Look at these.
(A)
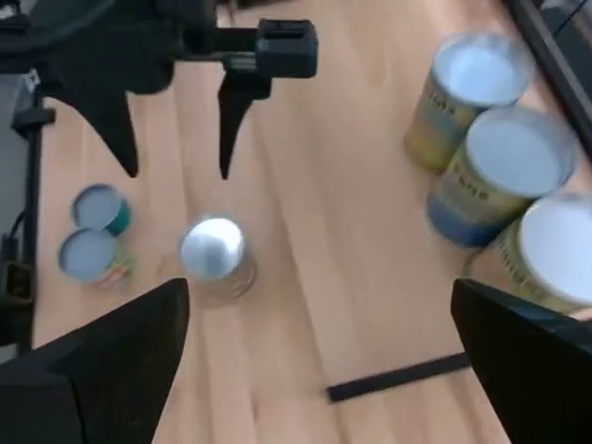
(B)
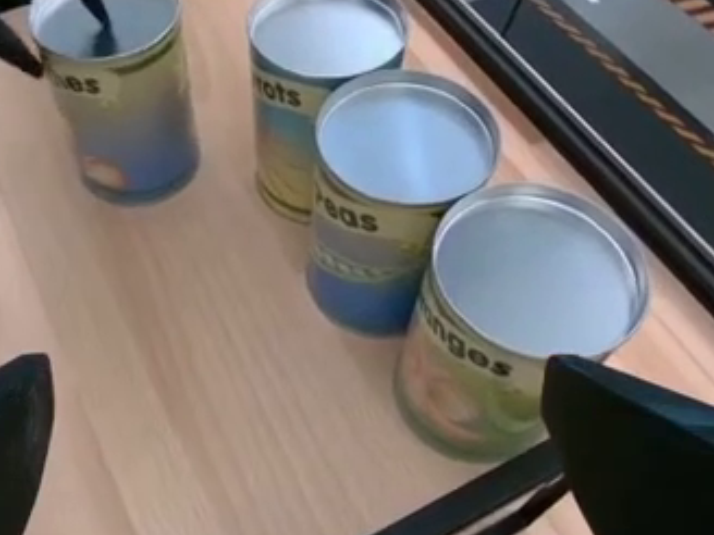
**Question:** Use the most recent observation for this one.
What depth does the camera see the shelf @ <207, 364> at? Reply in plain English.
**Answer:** 310 millimetres or so.

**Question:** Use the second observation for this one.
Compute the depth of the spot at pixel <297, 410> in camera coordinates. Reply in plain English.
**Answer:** About 302 millimetres from the camera.

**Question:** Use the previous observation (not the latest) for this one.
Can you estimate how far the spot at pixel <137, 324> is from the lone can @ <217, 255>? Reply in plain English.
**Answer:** That's roughly 321 millimetres.

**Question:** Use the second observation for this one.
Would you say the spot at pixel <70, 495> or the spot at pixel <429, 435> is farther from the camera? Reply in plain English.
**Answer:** The spot at pixel <70, 495> is further away.

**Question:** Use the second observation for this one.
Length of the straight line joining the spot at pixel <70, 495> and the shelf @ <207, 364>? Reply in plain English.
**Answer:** Roughly 176 millimetres.

